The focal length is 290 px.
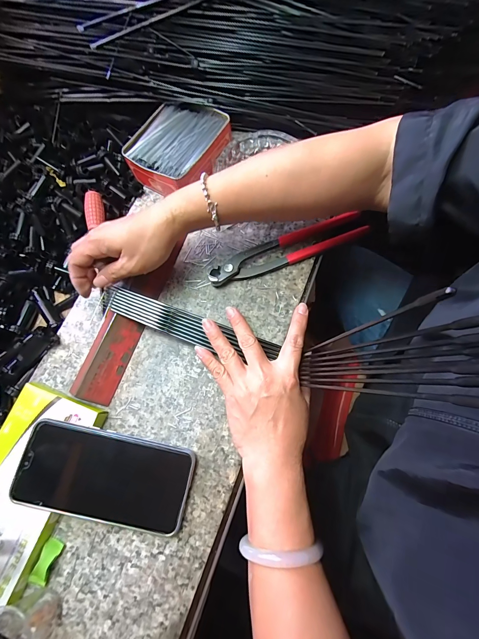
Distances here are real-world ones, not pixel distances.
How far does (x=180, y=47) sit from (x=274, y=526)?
53.3 cm

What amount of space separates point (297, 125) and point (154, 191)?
21.0 centimetres

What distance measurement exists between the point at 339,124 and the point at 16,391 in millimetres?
506

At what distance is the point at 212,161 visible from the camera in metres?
0.378

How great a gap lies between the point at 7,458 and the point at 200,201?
0.315 meters

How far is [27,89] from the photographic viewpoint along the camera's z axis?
42.1 cm

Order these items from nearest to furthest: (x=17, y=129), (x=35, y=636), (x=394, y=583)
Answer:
1. (x=394, y=583)
2. (x=35, y=636)
3. (x=17, y=129)

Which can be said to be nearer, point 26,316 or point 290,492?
point 290,492

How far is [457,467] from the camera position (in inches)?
7.38

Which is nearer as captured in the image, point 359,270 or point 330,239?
point 330,239

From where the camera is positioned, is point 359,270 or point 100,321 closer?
point 100,321

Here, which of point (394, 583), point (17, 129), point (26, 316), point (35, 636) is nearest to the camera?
point (394, 583)

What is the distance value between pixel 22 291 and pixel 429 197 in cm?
45.1

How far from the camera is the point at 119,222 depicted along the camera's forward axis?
28.2cm

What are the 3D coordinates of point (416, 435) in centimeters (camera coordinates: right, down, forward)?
(14.4, 9.5, 23.7)

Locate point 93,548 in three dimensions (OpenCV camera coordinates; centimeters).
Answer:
(-13.8, 21.6, 27.5)

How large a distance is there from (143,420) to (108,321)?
0.126 m

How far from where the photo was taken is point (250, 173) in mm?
264

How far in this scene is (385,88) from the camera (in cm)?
34.8

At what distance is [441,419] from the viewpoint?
0.227 meters

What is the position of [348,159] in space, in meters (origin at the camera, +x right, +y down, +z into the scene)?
(0.091, -0.134, 0.244)

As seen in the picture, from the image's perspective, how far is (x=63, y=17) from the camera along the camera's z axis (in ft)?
1.226

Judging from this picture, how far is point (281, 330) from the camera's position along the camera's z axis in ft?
1.074
